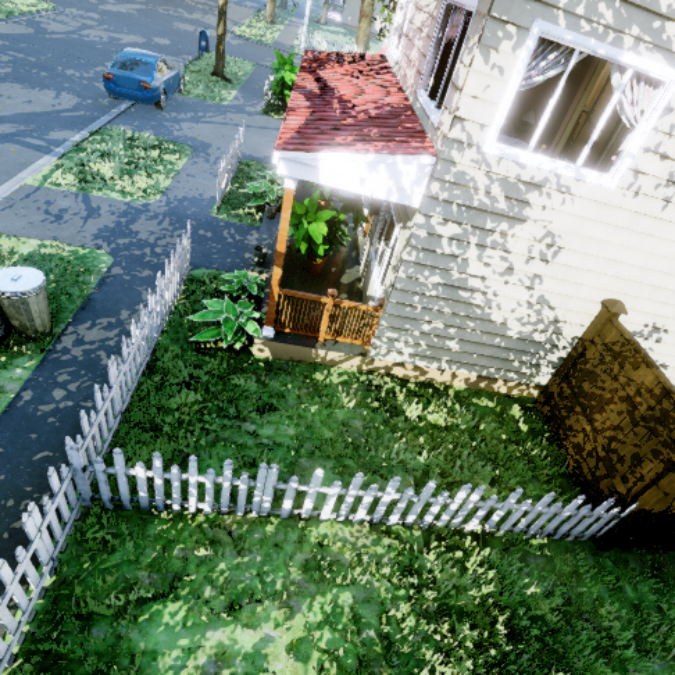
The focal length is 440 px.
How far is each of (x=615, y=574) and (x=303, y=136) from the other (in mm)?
7351

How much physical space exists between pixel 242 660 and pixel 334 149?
585 centimetres

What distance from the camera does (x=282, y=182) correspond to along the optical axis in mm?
13417

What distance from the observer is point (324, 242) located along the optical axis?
885 centimetres

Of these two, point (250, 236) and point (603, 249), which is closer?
point (603, 249)

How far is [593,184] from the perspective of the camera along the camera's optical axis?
5.95m

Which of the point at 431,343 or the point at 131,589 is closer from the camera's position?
the point at 131,589

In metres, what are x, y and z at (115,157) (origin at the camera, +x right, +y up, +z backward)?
(-5.97, 4.87, -13.01)

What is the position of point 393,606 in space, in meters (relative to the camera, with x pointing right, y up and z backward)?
(0.68, -3.17, -5.02)

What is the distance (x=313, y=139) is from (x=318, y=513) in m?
4.90

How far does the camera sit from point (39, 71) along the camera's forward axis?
17.1m

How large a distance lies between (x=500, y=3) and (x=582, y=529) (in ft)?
21.9

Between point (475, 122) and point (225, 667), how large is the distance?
6657 millimetres

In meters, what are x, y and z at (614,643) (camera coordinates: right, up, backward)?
(3.52, -3.88, -5.14)

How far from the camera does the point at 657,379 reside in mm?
5824

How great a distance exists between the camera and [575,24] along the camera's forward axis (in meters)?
4.88

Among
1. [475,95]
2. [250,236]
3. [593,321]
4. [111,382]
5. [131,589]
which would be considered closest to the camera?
[131,589]

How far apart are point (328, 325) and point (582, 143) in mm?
7356

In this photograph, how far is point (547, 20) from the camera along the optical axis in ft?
16.0

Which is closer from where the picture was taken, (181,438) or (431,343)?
(181,438)

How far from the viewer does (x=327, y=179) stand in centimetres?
601

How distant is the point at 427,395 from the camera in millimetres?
7996

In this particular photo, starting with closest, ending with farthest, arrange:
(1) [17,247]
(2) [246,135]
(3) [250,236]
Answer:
(1) [17,247] → (3) [250,236] → (2) [246,135]
